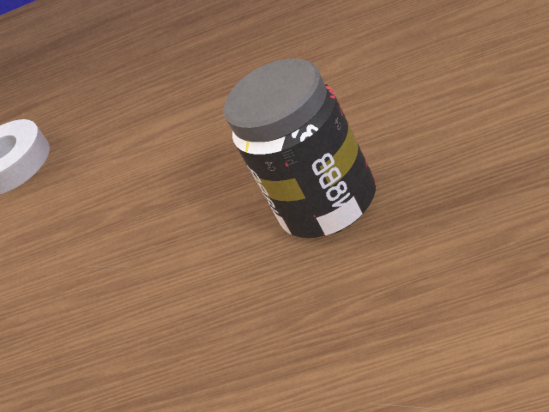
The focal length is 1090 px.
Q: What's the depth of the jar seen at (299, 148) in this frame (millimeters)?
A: 615
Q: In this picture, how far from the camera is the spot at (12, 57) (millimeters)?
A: 1036
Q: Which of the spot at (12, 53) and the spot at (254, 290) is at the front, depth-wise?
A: spot at (254, 290)
